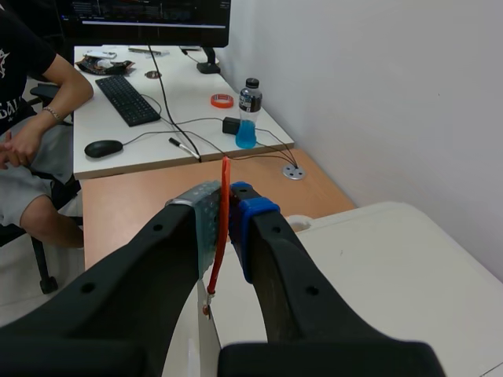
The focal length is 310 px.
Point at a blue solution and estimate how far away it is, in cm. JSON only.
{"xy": [245, 137], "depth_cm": 101.2}
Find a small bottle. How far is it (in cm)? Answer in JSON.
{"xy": [250, 97], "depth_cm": 90.7}
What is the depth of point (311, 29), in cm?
91.1
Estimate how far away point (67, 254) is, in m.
1.425
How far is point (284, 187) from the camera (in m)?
0.906
